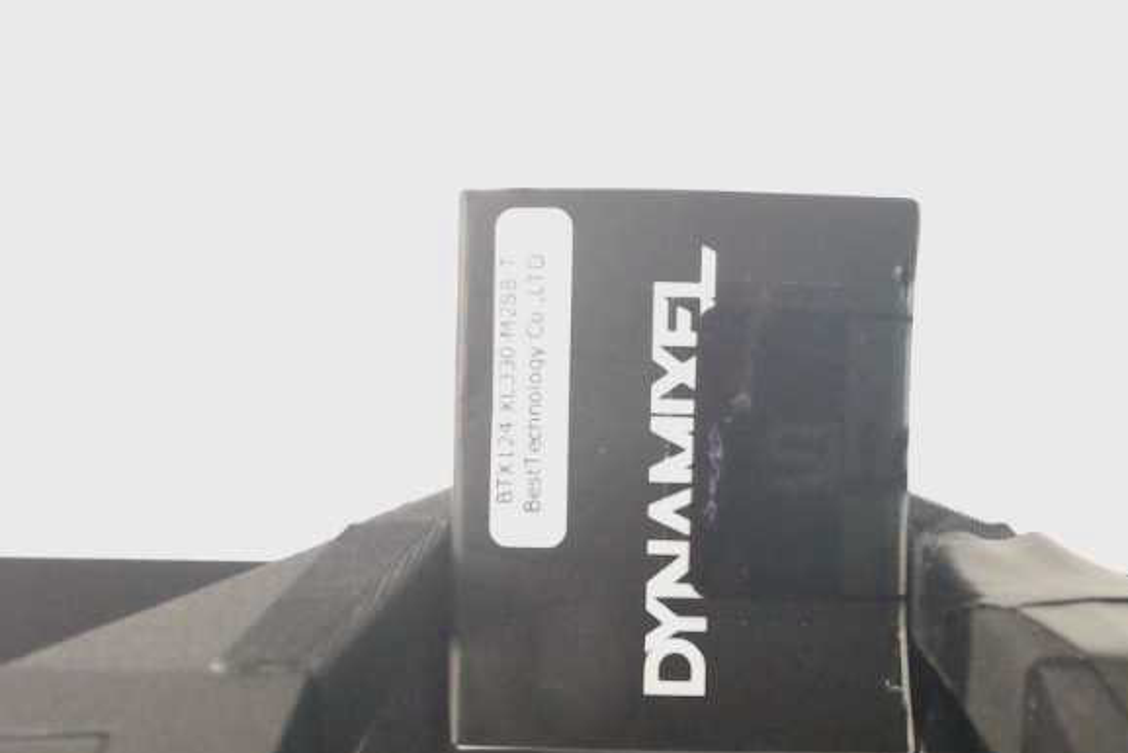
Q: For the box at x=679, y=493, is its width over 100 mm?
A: No.
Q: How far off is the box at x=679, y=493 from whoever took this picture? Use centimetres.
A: 14.0
